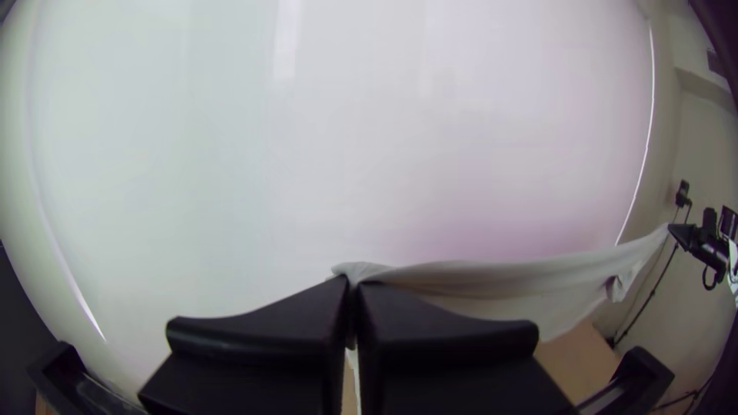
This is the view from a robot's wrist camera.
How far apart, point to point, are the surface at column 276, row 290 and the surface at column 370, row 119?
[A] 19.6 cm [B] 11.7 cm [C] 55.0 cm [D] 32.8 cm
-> [D]
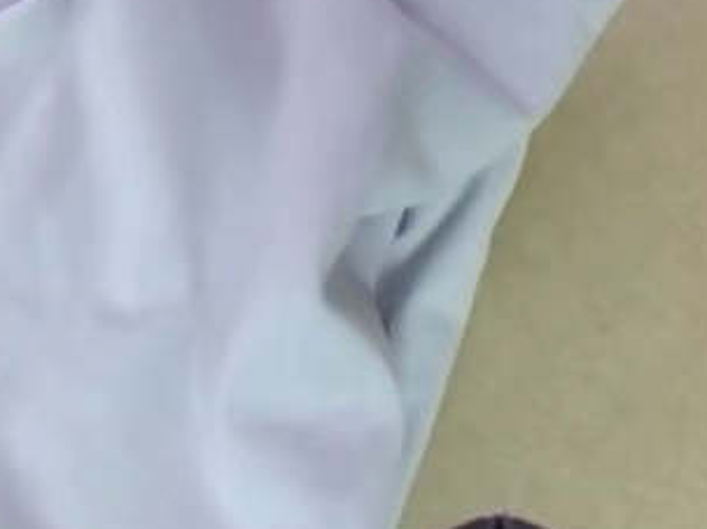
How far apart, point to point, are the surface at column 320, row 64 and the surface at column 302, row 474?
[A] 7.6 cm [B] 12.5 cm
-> [B]
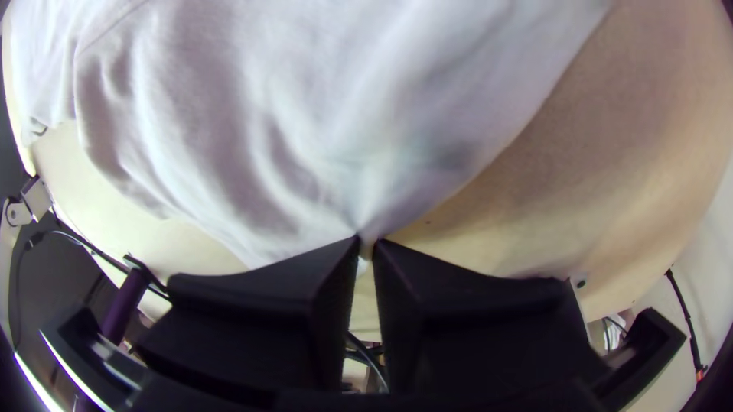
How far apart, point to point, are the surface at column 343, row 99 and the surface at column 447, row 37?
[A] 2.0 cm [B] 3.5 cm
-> [B]
